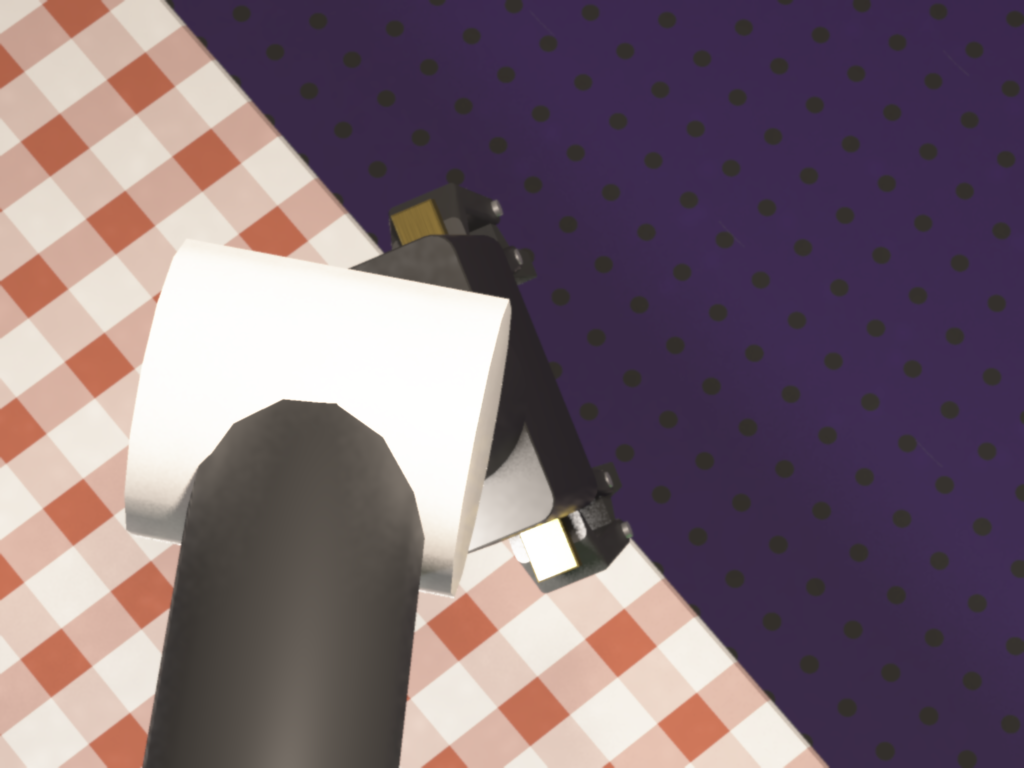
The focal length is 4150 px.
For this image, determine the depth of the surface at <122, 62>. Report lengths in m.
1.614 metres
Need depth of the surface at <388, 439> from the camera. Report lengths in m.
0.900 metres
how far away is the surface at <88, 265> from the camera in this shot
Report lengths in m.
1.584 metres
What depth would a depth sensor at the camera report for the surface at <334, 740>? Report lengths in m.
0.831 metres
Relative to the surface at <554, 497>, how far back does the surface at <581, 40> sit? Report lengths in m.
1.598 metres
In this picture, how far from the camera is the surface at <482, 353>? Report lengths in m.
0.906 metres
